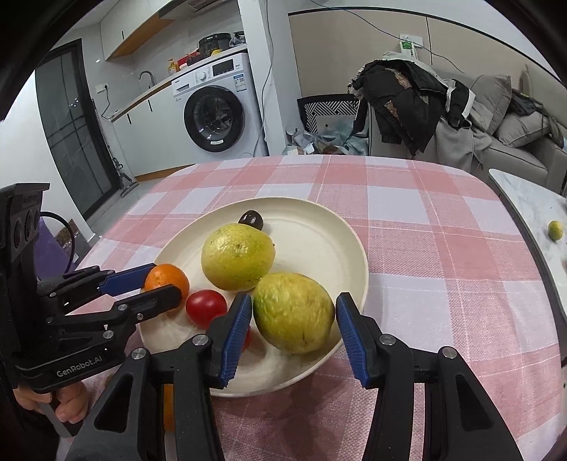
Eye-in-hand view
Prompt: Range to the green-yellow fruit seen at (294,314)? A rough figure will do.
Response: 103 mm

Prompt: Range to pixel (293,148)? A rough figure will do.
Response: 1240 mm

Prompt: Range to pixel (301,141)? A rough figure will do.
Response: 1251 mm

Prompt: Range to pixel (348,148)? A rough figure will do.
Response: 1330 mm

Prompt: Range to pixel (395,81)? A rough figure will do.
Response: 633 mm

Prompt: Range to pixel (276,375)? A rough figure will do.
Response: 118 mm

